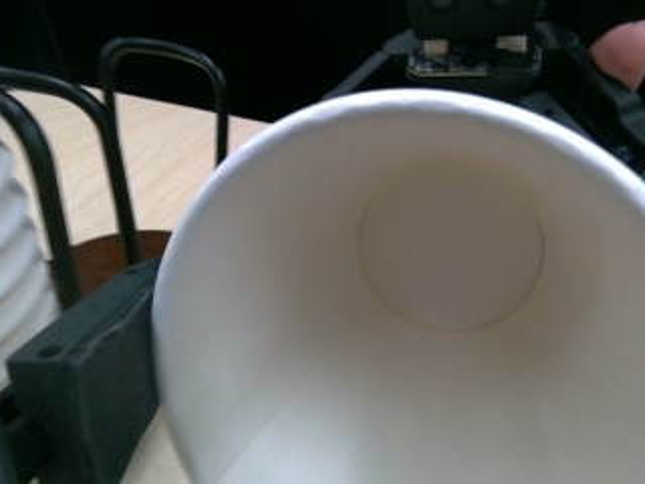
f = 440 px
**The surface at (111, 245) nearer to the lens than the surface at (200, 396)?
[1] Yes
[2] No**
2

**How long would a straight line from the surface at (59, 329) to the surface at (341, 29) be?
[1] 1.697 m
[2] 0.532 m
[3] 3.031 m
[4] 0.950 m**
4

**Compared with the surface at (365, 412), is the surface at (59, 329) farther from the camera?
[1] Yes
[2] No**
2

